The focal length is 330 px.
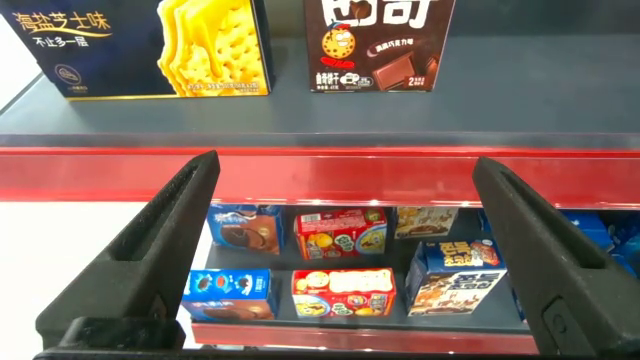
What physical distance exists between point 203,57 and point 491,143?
7.58 inches

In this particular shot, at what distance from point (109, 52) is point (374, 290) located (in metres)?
0.385

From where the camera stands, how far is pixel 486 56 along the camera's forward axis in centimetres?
25.5

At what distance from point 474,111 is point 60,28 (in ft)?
0.870

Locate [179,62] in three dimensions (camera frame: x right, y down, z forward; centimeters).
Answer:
(-9.4, -8.2, 21.8)

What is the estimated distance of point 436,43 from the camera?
203 millimetres

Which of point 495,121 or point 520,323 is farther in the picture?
point 520,323

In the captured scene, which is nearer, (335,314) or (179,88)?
(179,88)

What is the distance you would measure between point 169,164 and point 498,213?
0.184 m

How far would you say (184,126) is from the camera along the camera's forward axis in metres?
0.217

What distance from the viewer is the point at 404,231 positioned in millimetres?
545

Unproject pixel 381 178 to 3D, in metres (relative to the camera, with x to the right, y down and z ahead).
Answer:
(0.038, -0.004, 0.202)

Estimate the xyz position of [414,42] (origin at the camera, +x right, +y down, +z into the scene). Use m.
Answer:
(0.059, -0.088, 0.201)

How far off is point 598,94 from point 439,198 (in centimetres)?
13.8

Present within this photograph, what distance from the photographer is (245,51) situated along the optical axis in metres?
0.216

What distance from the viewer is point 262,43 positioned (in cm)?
21.4

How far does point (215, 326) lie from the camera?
468 millimetres

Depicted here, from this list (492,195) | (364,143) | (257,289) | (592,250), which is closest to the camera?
(592,250)

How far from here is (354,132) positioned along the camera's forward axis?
196 mm

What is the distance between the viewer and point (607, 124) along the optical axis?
0.676 feet

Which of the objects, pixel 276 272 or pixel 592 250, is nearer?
pixel 592 250

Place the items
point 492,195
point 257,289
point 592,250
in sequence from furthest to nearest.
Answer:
point 257,289 > point 492,195 > point 592,250

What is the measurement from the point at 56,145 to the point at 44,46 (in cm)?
6.2
